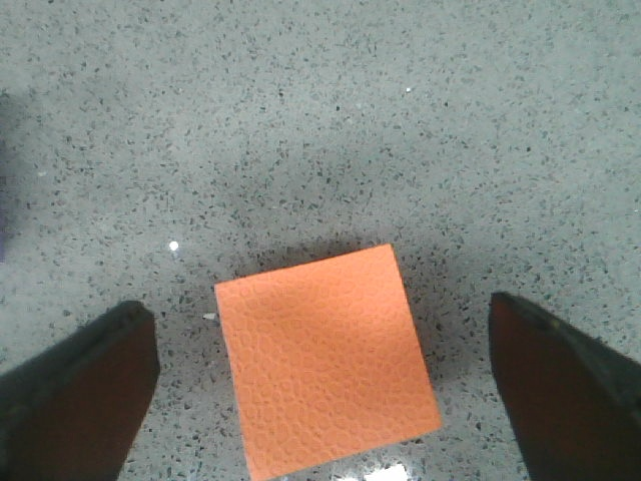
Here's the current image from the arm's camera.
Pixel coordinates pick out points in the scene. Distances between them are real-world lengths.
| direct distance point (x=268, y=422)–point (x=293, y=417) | 0.3 in. |
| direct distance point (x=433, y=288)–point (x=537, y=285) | 1.9 in. |
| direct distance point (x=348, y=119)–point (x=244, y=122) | 2.0 in. |
